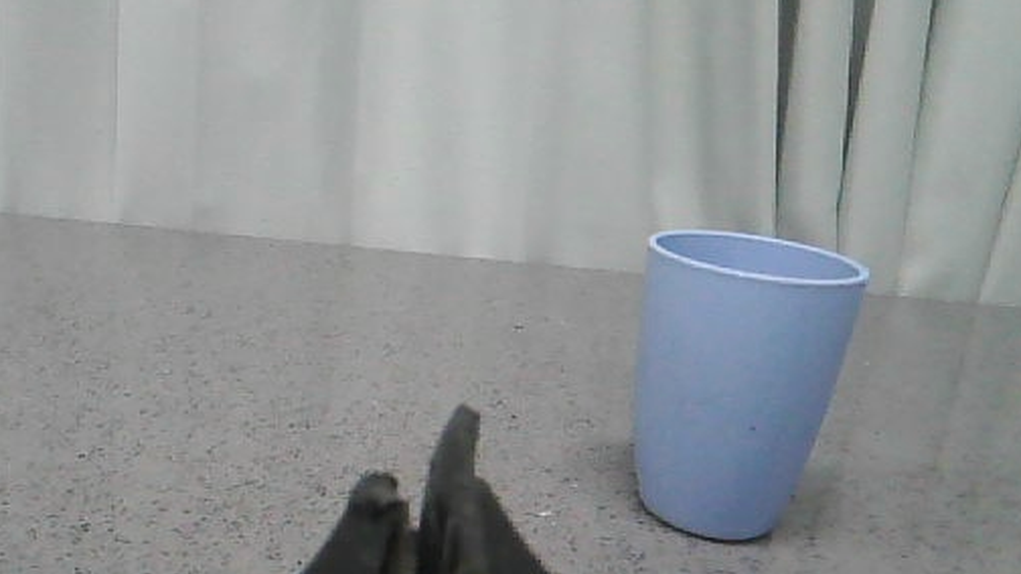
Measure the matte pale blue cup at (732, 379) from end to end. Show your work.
True size ≈ 12.1 cm
Edge pixels: (700, 533), (763, 238)
Apparent size = √((763 - 700)² + (533 - 238)²) = 302 px
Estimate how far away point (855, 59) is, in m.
0.77
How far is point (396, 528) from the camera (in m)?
0.11
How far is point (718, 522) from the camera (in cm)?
37.2
